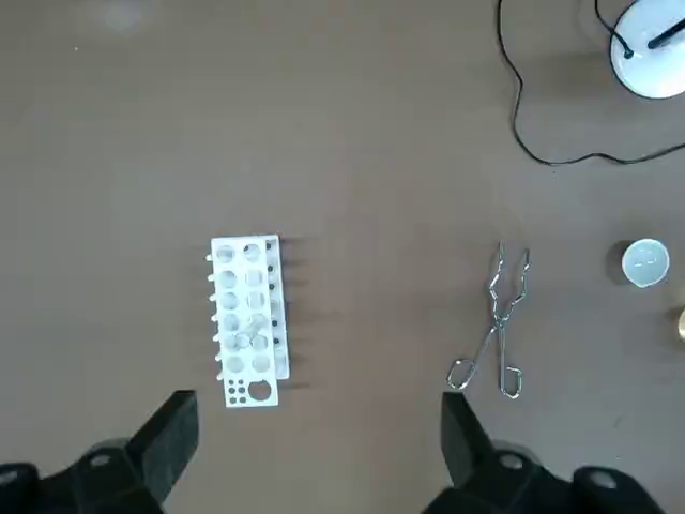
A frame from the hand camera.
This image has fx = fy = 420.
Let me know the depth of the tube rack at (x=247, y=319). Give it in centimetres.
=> 53.3 centimeters
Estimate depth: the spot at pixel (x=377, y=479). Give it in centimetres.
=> 65.7 centimeters
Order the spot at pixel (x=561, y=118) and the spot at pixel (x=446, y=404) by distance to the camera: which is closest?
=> The spot at pixel (x=446, y=404)
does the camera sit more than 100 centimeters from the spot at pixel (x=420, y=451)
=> No
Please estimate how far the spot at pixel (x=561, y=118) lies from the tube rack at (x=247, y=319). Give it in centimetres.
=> 51.7 centimeters
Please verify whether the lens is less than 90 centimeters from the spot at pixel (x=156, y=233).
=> Yes
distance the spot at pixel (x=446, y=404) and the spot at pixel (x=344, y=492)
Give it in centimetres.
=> 61.9 centimeters
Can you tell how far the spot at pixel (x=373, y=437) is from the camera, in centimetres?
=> 64.9 centimeters
